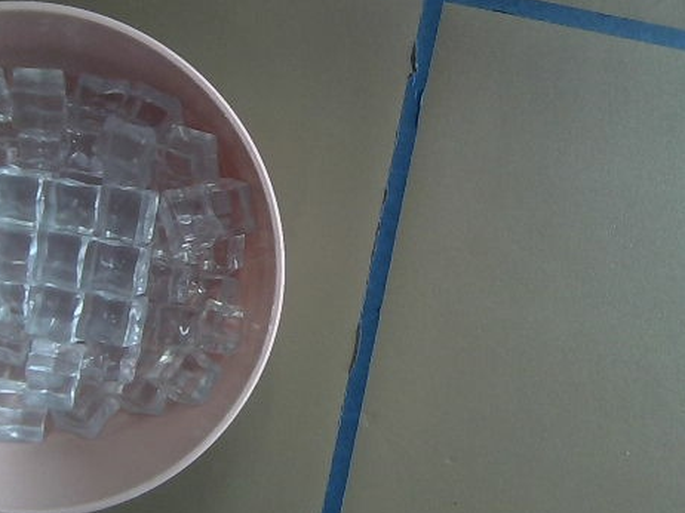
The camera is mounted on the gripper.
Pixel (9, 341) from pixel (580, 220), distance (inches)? approx 11.4in
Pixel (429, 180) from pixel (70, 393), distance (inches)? approx 8.0in
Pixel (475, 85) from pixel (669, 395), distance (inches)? approx 7.8in
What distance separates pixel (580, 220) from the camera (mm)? Approximately 363mm.
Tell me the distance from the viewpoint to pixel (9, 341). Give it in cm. About 31.9cm.
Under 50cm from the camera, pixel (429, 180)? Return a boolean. true
